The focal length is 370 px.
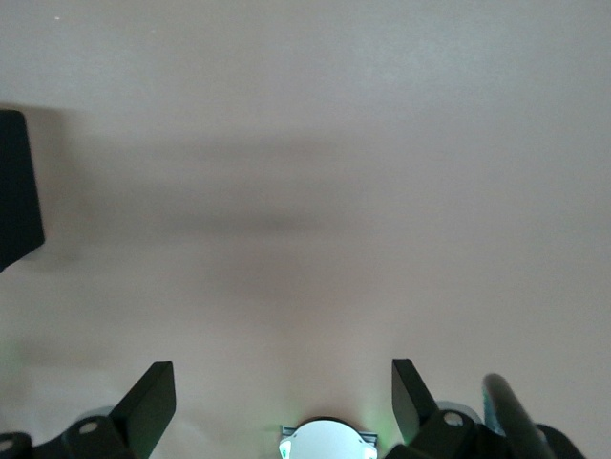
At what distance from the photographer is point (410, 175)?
1.743 ft

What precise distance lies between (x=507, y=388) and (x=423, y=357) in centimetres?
55.4

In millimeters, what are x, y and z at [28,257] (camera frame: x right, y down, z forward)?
(-501, 48, 655)

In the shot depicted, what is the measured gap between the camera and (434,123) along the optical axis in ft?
1.654

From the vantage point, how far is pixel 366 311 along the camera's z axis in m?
0.616

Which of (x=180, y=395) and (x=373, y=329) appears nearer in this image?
(x=373, y=329)

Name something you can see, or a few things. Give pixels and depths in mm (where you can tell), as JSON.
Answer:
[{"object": "black box", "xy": [17, 191], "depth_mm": 561}, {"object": "dark cable", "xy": [511, 416]}]

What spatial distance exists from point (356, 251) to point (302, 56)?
0.954ft

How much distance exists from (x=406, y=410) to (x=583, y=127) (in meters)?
0.524

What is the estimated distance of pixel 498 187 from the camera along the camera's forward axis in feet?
1.715

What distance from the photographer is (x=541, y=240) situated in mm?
541

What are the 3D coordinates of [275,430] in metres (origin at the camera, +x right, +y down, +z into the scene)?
(-0.065, 0.398, 0.733)

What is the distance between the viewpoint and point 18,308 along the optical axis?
0.699 meters

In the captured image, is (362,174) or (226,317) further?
(226,317)

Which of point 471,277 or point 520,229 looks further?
point 471,277

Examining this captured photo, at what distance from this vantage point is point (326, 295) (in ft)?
2.014

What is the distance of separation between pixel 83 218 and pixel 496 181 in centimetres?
65.4

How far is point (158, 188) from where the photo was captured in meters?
0.583
